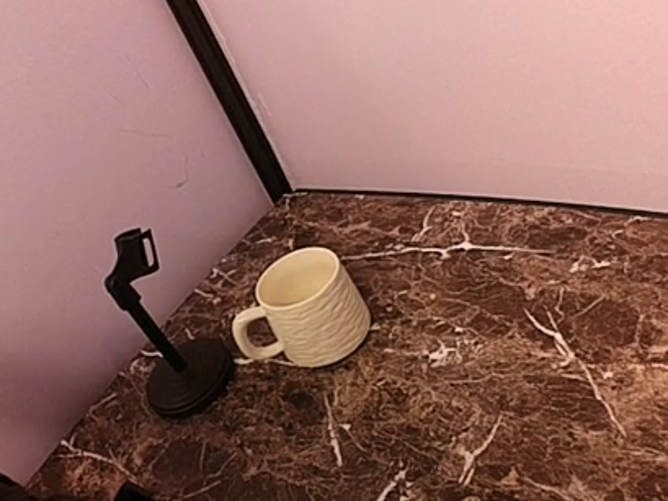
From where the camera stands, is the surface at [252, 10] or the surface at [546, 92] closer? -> The surface at [546, 92]
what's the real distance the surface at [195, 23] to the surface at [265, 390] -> About 54.4 cm
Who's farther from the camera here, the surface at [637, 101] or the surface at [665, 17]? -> The surface at [637, 101]
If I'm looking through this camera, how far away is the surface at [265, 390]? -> About 56.6 cm
